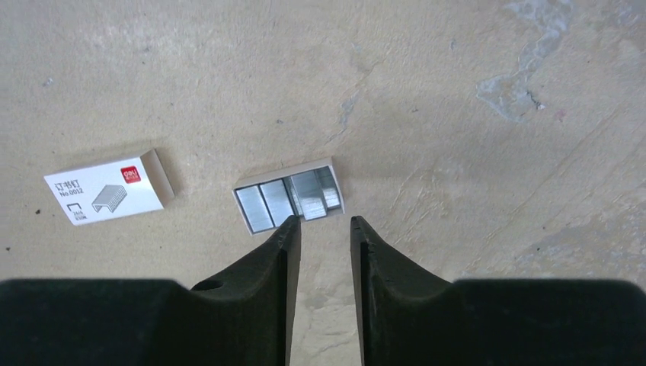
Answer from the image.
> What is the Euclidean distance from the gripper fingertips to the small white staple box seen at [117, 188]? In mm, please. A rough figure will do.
111 millimetres.
